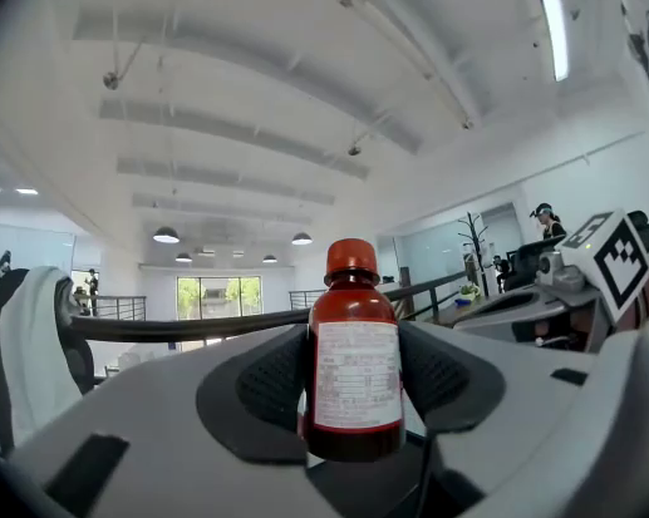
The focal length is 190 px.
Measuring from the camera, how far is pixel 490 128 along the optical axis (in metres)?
2.11

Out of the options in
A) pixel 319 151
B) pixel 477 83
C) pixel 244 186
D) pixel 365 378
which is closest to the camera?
pixel 365 378

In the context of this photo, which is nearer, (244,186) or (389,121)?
(389,121)

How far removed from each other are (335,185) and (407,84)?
3.11 metres

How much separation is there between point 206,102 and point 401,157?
390.4 cm

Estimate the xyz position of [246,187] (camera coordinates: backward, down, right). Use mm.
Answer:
(-4198, -1645, -1877)

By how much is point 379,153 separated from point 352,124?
3.489 ft

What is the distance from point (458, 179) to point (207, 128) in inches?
181.39

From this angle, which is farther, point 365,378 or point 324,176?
point 324,176

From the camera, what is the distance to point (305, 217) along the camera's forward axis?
613.2cm

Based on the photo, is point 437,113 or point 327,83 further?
point 437,113

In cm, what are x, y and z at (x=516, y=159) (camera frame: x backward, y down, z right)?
(-194.0, -161.5, 320.7)

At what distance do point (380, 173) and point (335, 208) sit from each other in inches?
72.78

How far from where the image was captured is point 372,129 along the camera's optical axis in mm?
2624

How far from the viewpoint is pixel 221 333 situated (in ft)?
2.31

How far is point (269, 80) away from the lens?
1.78 m

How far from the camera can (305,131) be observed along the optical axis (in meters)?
2.94

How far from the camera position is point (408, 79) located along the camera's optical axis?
1.78 metres

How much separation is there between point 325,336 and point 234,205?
5.68 meters

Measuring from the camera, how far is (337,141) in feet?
10.64

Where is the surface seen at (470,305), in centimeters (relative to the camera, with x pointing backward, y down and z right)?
(-146.2, 47.8, 134.4)

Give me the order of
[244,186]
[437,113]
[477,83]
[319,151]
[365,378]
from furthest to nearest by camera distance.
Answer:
[244,186], [319,151], [437,113], [477,83], [365,378]

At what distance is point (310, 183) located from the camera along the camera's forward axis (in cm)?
469.6
